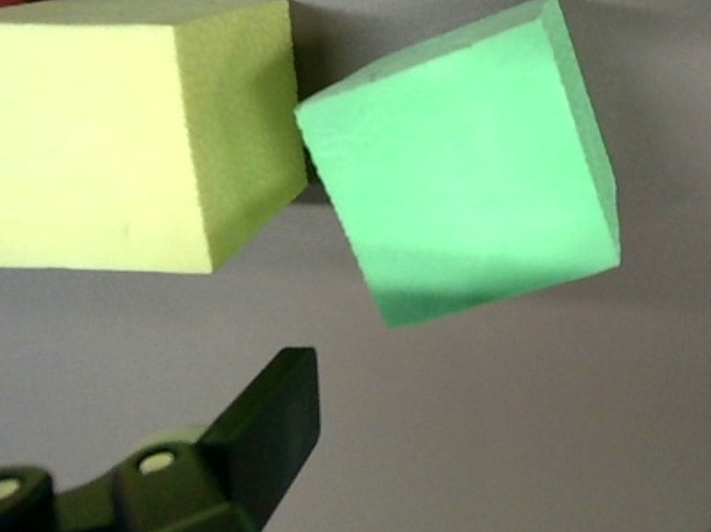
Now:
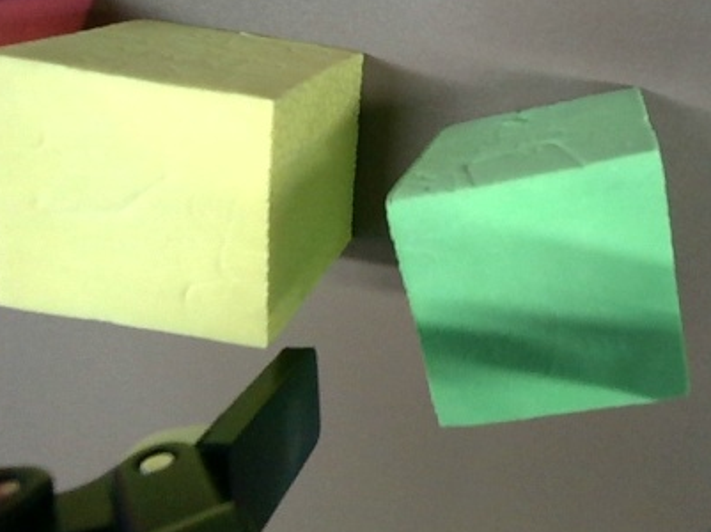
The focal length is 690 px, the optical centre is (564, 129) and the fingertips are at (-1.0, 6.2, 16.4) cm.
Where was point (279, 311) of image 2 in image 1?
[221, 239]
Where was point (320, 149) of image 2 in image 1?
[246, 86]
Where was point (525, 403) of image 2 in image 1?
[462, 294]
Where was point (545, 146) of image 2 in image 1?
[450, 44]
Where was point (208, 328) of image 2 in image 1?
[154, 261]
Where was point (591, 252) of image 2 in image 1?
[494, 129]
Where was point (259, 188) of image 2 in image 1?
[174, 114]
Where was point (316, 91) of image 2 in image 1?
[230, 27]
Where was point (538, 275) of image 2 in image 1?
[449, 160]
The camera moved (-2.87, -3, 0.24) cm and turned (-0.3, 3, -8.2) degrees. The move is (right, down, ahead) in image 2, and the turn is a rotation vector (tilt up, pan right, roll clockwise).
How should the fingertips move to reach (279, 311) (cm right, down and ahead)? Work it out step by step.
Match in image 1: (221, 239)
Lens distortion: small
With the camera's turn undone = (221, 239) rotated by (0.3, -3, 8.2) degrees = (163, 184)
Disparity in y = 184 − 311 = -127 px
Pixels from centre = 184 − 129 = 55 px
Depth = (focal length × move down − pixels from centre × move ahead) ÷ disparity = (690 × (-3) − 55 × 0.24) ÷ (-127) = (-2070 − 13.2) ÷ (-127) = -2083.2 ÷ (-127) = 16.4 cm
Right of the camera = (x − centre x) × depth ÷ focal length = (279 − 564) × 16.4 ÷ 690 = -6.8 cm
Down from the camera = (y − centre y) × depth ÷ focal length = (311 − 129) × 16.4 ÷ 690 = 4.3 cm
Offset = (right, down, depth) − fingertips = (-6.8, 4.3, 16.4) − (-1.0, 6.2, 16.4) = (-5.8, -1.9, 0.0) cm
Between the fingers? no
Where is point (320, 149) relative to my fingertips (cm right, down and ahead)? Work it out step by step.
Match in image 1: (246, 86)
Lens distortion: small
With the camera's turn undone = (246, 86) rotated by (0.3, -3, 8.2) degrees = (211, 32)
Disparity in y = 32 − 149 = -117 px
Pixels from centre = 32 − 129 = -97 px
Depth = (focal length × move down − pixels from centre × move ahead) ÷ disparity = (690 × (-3) − (-97) × 0.24) ÷ (-117) = (-2070 − (-23.28)) ÷ (-117) = -2046.72 ÷ (-117) = 17.5 cm
Right of the camera = (x − centre x) × depth ÷ focal length = (320 − 564) × 17.5 ÷ 690 = -6.2 cm
Down from the camera = (y − centre y) × depth ÷ focal length = (149 − 129) × 17.5 ÷ 690 = 0.5 cm
Offset = (right, down, depth) − fingertips = (-6.2, 0.5, 17.5) − (-1.0, 6.2, 16.4) = (-5.2, -5.7, 1.1) cm
Between the fingers? no
